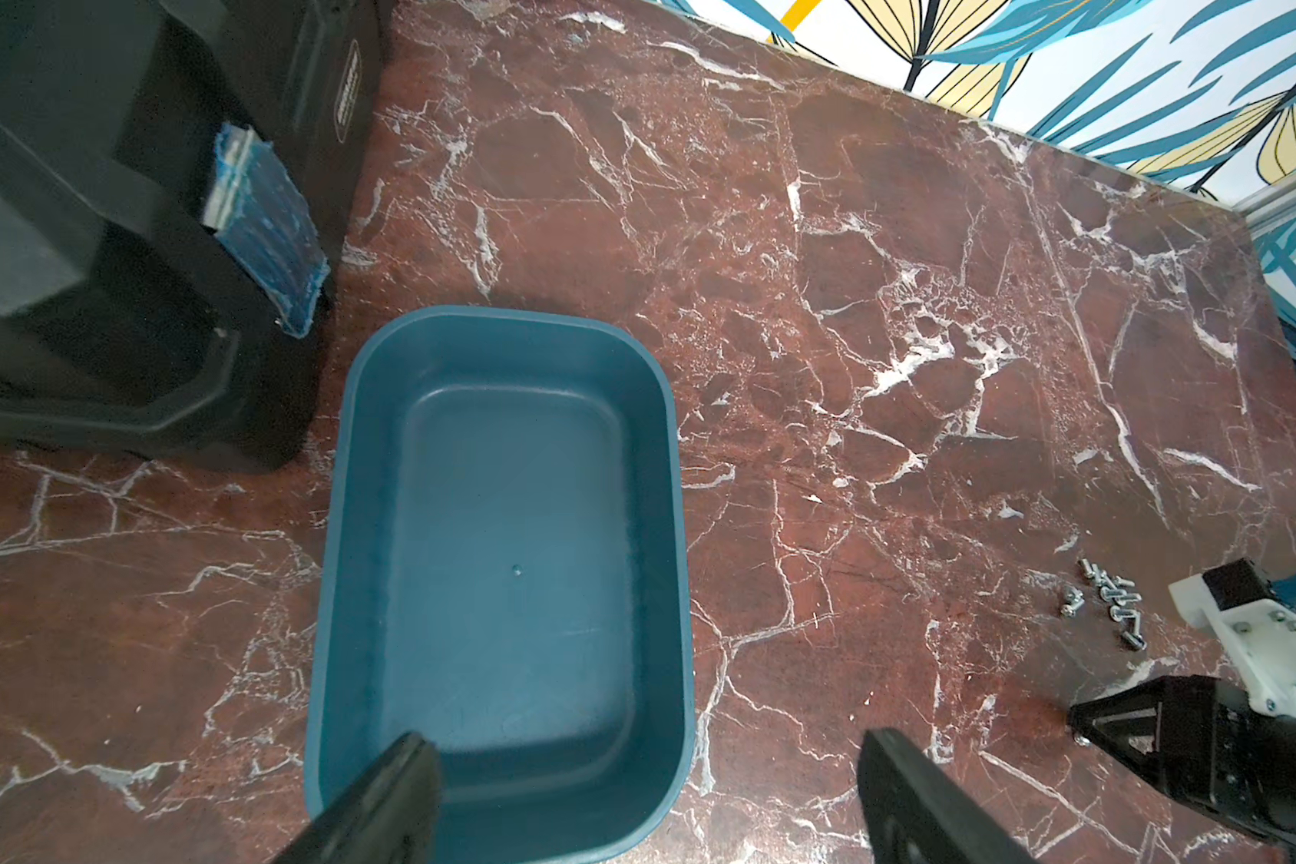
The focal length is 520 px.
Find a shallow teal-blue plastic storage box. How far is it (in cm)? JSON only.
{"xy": [503, 557], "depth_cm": 30.0}
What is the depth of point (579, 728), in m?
0.29
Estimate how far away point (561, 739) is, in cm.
28.4
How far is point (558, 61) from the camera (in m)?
0.41
